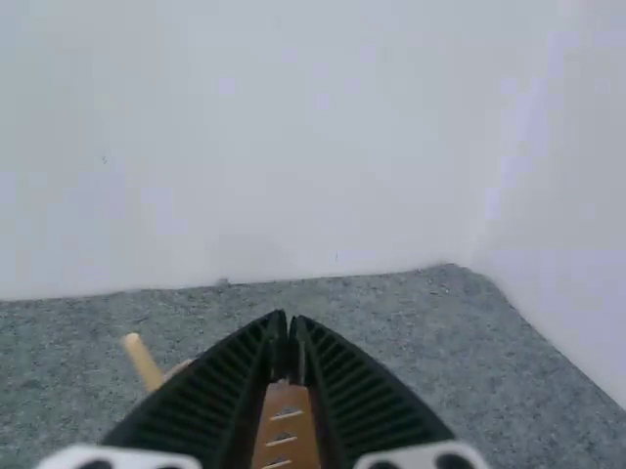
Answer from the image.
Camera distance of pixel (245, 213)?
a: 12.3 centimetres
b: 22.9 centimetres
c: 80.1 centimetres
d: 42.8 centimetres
d: 42.8 centimetres
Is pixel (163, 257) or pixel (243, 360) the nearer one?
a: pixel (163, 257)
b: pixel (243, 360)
b: pixel (243, 360)
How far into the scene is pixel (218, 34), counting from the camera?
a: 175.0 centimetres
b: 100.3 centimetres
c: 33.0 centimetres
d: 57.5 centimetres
c: 33.0 centimetres
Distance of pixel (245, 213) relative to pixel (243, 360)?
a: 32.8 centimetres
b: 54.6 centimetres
a: 32.8 centimetres
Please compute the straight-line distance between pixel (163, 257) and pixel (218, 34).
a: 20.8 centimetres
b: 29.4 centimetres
a: 20.8 centimetres
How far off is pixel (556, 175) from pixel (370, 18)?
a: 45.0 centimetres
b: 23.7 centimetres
b: 23.7 centimetres
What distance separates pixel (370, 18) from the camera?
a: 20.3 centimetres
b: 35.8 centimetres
b: 35.8 centimetres
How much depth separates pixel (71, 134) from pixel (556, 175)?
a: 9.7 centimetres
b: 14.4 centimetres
a: 9.7 centimetres
